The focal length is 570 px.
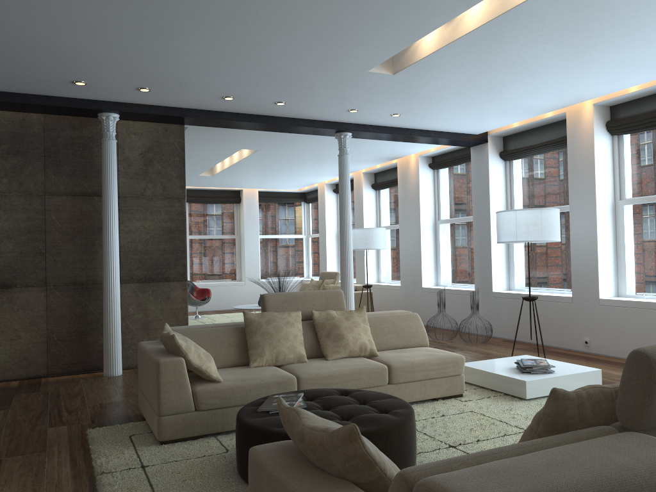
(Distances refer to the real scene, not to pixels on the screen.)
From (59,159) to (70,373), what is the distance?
2.38 meters

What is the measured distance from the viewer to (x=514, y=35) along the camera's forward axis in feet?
15.0

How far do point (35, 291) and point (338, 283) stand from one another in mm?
6394

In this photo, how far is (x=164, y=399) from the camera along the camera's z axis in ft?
12.4

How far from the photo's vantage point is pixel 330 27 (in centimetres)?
433

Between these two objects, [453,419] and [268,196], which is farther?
[268,196]

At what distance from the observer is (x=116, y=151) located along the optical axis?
6358mm

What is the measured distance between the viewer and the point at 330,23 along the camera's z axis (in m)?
4.26

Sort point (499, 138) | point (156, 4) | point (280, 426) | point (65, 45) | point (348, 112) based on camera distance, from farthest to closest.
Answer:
point (499, 138), point (348, 112), point (65, 45), point (156, 4), point (280, 426)

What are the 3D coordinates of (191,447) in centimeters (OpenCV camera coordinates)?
(-89, 132, 372)

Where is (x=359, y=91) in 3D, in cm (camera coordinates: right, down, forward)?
(33, -164, 603)

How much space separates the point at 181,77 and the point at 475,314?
16.3ft

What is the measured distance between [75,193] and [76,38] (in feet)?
7.82

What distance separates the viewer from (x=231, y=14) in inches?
160

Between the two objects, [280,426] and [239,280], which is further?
[239,280]

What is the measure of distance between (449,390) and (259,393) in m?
1.69

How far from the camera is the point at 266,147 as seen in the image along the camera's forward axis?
8.92 meters

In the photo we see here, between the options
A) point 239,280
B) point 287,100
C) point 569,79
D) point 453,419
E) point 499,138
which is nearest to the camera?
point 453,419

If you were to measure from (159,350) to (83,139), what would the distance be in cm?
336

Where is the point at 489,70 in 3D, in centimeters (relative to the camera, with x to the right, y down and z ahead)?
(155, -168, 545)

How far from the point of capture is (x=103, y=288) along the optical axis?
626 cm

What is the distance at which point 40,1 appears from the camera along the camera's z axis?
12.4 feet

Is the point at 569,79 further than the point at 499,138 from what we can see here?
No
